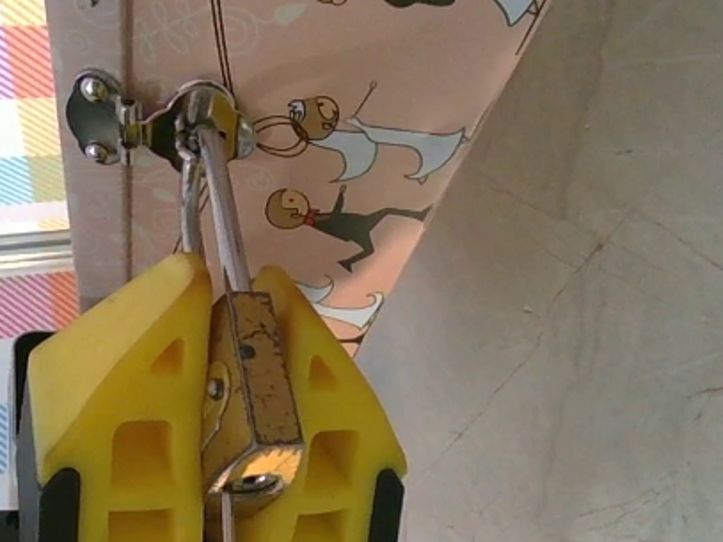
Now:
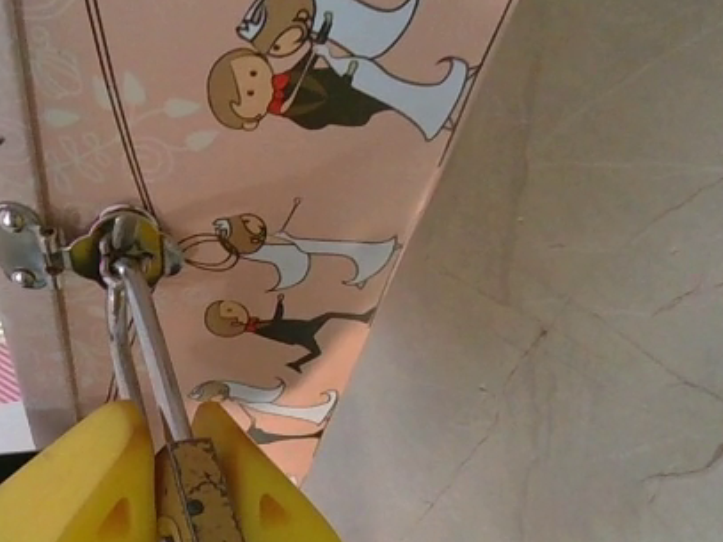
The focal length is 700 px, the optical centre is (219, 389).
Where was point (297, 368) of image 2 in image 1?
[348, 267]
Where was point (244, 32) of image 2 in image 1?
out of view
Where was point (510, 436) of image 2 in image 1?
[551, 358]
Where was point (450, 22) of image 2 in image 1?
out of view
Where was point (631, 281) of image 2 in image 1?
[703, 184]
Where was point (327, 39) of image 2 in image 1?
out of view
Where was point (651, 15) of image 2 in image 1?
out of view
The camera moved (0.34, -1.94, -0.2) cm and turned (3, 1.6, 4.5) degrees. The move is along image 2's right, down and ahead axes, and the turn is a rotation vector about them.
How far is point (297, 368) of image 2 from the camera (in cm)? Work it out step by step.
Same point in image 1: (348, 267)
Lens distortion: small
Corrected for the turn = (348, 267) rotated by (-3, -1.6, -4.5) degrees = (319, 296)
Shift in y = 296 - 368 = -72 px
Pixels from centre = 296 - 389 = -93 px
Depth = (focal length × move down - pixels from centre × move ahead) / shift = (700 × (-1.94) - (-93) × (-0.2)) / (-72) = (-1358 - 18.6) / (-72) = -1376.6 / (-72) = 19.1 cm
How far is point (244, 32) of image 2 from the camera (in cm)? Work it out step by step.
Same point in image 1: out of view, so can't triangulate
Depth ≈ 10.3 cm
